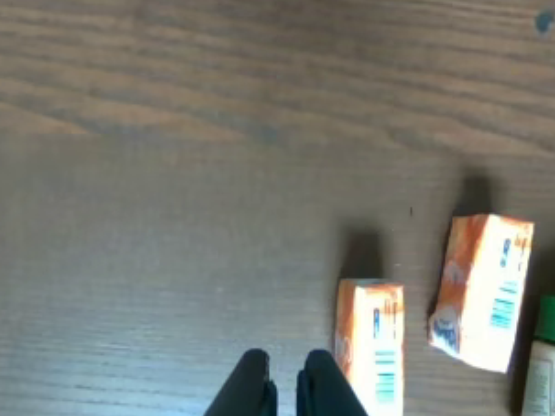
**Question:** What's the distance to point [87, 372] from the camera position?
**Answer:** Maybe 32.5 cm.

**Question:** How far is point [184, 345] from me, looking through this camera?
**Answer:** About 33.0 cm from the camera.

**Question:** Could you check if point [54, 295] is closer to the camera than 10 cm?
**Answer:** No.

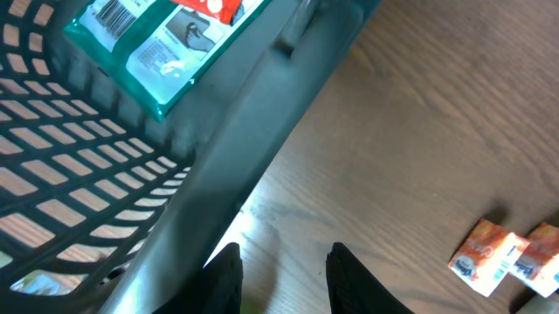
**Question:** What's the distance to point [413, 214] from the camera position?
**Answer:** Maybe 35.3 cm.

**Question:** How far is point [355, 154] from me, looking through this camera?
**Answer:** About 34.7 cm from the camera.

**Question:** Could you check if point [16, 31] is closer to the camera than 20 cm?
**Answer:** No.

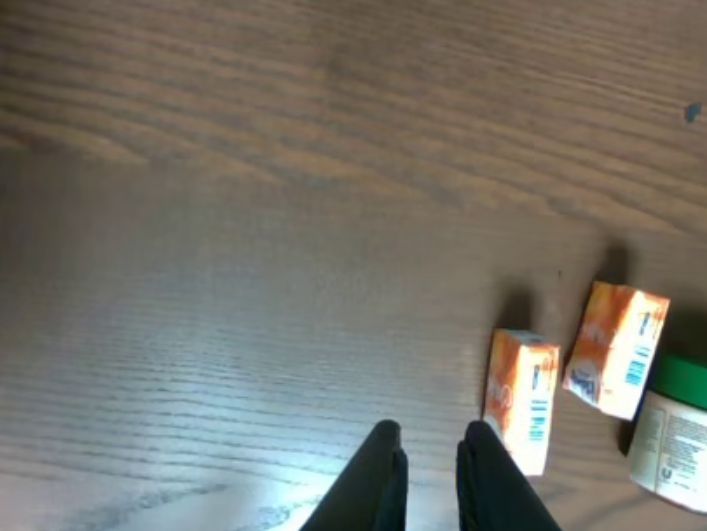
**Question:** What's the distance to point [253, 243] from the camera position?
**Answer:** Maybe 34.0 cm.

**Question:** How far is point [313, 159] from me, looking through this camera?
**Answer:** About 34.0 cm from the camera.

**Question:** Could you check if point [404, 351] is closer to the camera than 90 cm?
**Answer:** Yes.

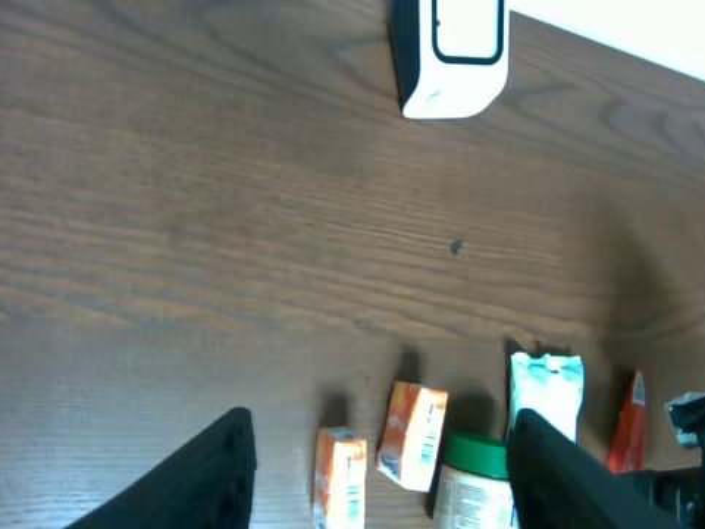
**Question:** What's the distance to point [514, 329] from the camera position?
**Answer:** Maybe 45.8 cm.

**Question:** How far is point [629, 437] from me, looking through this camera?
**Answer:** About 47.5 cm from the camera.

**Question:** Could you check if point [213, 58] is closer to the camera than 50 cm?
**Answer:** Yes.

